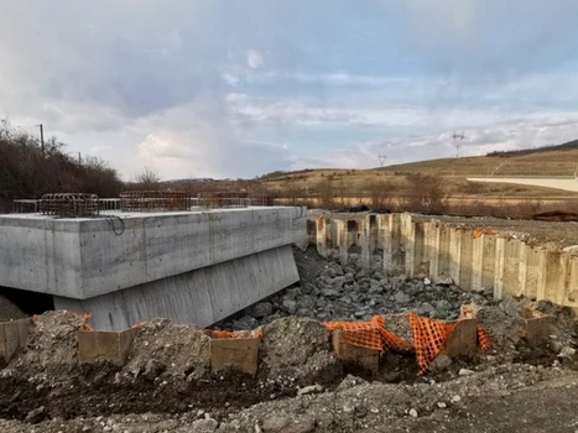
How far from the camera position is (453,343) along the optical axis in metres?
5.58

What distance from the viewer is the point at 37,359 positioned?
525cm

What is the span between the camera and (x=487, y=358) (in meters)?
5.53

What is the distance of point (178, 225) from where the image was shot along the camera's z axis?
10750mm

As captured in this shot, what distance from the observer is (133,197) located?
14.1 m

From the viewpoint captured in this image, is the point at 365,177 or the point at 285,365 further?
the point at 365,177

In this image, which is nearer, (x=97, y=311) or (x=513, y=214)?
(x=97, y=311)

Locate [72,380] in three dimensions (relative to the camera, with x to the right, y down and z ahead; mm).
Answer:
(-2688, 2035, 4939)

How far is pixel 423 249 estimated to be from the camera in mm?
19114

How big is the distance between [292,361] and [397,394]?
142 centimetres

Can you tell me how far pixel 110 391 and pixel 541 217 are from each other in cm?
2488

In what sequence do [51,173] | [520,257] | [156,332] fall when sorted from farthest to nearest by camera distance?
[51,173] → [520,257] → [156,332]

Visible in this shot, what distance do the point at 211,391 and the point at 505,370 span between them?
11.9 ft

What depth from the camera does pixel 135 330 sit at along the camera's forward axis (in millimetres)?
5512

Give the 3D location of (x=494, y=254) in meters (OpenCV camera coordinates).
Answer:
(7.83, 1.47, 15.93)

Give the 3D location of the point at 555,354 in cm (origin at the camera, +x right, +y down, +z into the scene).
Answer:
(371, 194, 581)

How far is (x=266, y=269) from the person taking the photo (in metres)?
15.6

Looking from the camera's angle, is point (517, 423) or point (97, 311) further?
point (97, 311)

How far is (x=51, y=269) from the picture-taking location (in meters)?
8.34

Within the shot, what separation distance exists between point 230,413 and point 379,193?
1224 inches

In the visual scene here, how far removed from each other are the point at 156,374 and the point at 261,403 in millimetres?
1515

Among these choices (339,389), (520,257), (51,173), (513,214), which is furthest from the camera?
(513,214)

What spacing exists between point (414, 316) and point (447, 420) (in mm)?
1950
